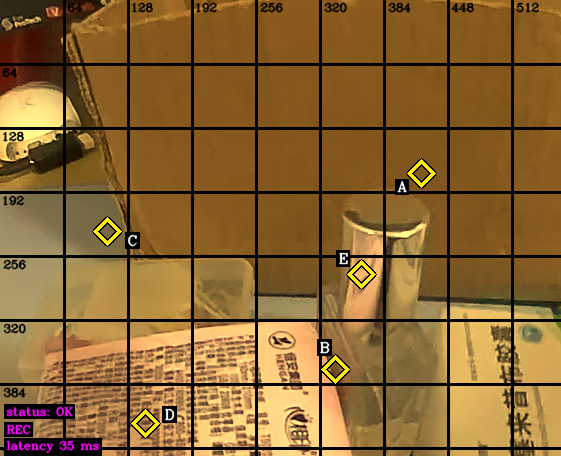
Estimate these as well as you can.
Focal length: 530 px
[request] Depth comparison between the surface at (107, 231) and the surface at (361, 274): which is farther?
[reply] The surface at (107, 231)
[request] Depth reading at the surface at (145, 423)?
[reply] About 96 mm
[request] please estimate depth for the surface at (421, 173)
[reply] About 156 mm
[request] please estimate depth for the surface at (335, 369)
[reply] About 118 mm
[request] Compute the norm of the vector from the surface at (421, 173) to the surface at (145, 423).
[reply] About 106 mm
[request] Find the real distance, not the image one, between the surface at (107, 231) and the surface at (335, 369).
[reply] About 159 mm
